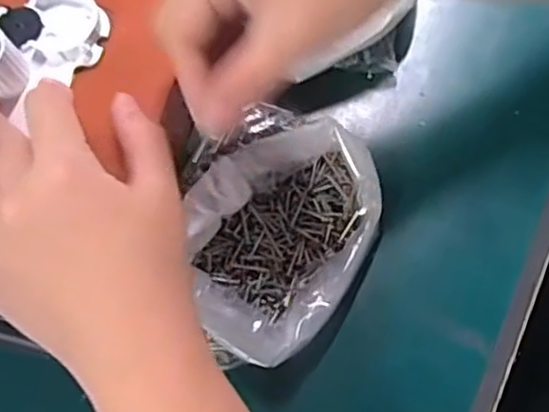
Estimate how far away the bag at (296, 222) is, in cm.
33.5
